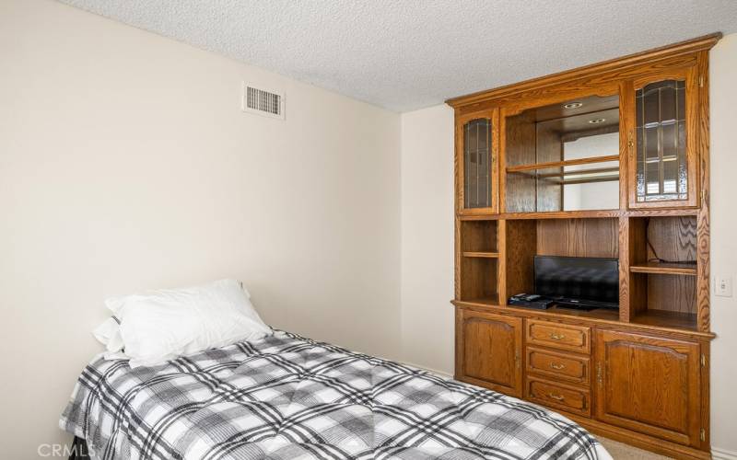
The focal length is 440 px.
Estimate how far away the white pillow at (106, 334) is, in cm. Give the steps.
Opposite edges: (110, 316), (110, 353)
Physical size ≈ 19.0 cm
Size in the image = 353 − 316 = 37 px
Distance from the camera = focal length × physical size ÷ size in the image = 440 × 19.0 ÷ 37 = 225.9 cm
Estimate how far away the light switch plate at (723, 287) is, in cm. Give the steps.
Opposite edges: (723, 275), (723, 297)
Physical size ≈ 12.8 cm
Size in the image = 297 − 275 = 22 px
Distance from the camera = focal length × physical size ÷ size in the image = 440 × 12.8 ÷ 22 = 256.0 cm
